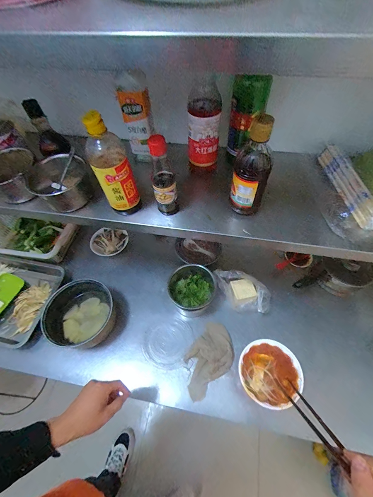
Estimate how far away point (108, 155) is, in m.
0.418
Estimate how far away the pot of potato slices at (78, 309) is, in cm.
76.1
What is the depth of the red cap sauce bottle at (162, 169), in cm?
46.1
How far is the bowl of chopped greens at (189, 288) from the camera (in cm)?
77.9
